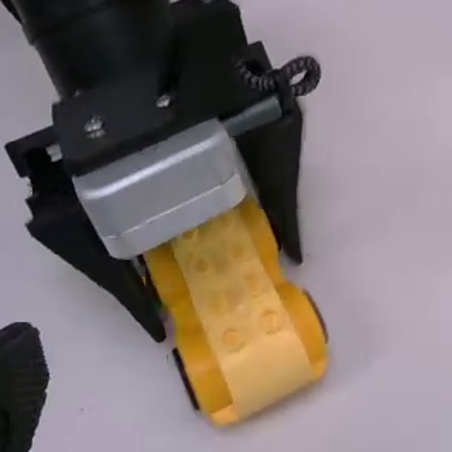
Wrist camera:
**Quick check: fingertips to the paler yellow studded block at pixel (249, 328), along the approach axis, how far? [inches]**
3.6 inches in the pointing direction.

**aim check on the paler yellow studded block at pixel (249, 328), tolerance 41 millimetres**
no

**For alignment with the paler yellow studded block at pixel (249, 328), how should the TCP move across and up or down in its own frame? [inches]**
Move 0.9 inches left and 3.2 inches down.

